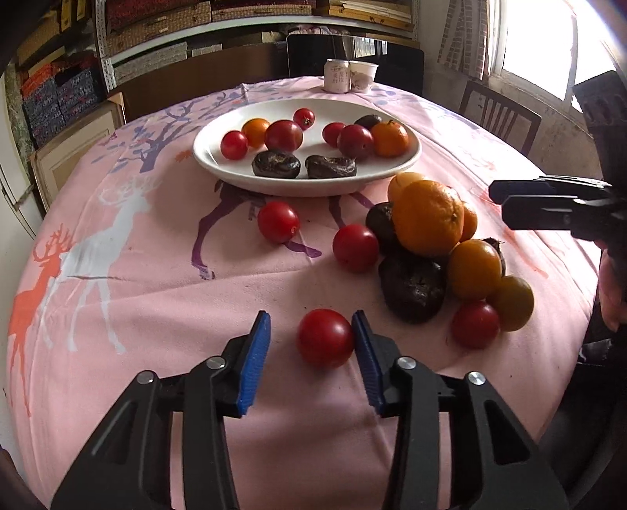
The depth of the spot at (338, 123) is 24.7 centimeters.
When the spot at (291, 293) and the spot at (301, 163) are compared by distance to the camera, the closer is the spot at (291, 293).
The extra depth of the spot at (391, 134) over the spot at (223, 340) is 9.7 centimeters.
